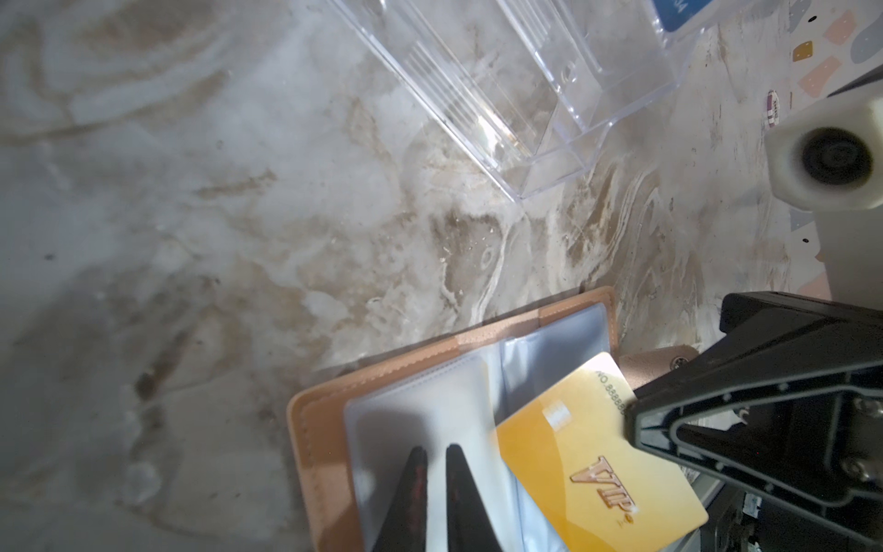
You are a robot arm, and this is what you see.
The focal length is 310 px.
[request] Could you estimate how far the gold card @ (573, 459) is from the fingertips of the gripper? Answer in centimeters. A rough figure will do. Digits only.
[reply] 6
